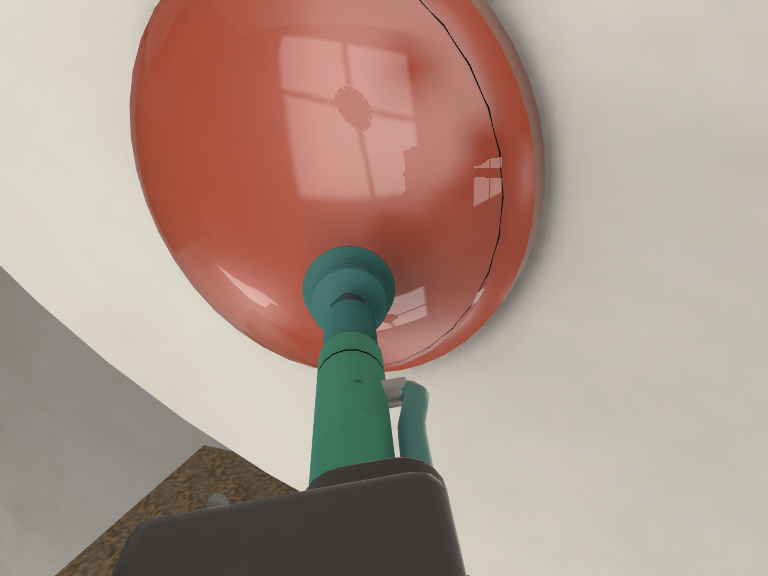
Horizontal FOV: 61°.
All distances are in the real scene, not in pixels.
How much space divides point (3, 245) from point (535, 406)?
34.4cm

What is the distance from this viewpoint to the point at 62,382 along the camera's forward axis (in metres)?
1.900

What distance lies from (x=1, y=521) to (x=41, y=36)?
2.778 meters

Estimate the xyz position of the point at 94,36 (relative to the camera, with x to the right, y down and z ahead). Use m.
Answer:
(-0.137, -0.119, 0.306)

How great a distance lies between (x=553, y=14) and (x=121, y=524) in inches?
32.53

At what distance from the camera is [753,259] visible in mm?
213

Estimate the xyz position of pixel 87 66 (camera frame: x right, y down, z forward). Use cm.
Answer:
(-14.4, -10.8, 31.6)

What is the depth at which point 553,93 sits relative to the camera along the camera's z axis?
221 millimetres

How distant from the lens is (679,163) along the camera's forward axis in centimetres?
21.2

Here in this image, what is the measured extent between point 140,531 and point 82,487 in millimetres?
2343

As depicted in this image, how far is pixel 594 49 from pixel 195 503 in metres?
0.789

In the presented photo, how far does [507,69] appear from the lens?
212 mm

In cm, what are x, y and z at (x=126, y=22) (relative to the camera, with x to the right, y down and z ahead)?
(-11.7, -12.0, 29.4)

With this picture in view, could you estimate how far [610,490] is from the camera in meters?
0.275

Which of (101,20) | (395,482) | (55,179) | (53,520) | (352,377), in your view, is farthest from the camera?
(53,520)

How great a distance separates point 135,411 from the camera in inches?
70.22

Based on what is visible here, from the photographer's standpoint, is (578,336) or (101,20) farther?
(101,20)

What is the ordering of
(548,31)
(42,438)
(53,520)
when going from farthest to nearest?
1. (53,520)
2. (42,438)
3. (548,31)

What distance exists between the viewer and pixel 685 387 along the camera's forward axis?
9.52 inches

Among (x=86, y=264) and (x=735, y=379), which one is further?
(x=86, y=264)

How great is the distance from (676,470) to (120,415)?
1812 millimetres

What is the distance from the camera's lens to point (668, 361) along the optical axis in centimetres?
24.1

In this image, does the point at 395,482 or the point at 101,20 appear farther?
the point at 101,20
